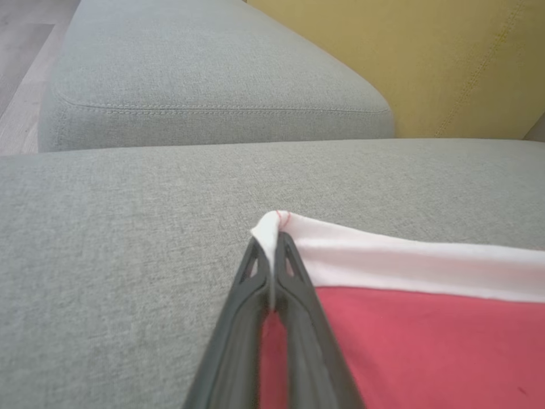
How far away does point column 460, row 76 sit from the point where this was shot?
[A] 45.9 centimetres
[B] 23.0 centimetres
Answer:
A
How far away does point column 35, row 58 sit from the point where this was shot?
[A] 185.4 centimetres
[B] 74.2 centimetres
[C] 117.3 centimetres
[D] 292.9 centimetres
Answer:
C
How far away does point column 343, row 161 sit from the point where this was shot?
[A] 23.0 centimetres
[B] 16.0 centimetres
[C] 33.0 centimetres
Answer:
A
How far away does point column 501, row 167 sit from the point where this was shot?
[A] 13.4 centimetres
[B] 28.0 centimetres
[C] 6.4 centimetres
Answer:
B
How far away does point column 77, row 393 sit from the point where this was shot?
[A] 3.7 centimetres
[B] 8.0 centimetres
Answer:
B
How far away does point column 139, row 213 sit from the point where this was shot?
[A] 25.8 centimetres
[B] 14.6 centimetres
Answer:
B
